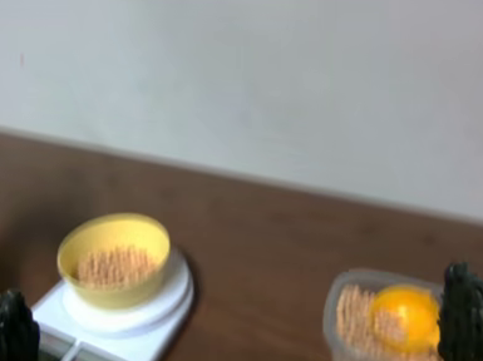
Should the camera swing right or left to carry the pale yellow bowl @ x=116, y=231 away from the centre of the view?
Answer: right
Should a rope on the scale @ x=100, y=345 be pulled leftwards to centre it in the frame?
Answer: no
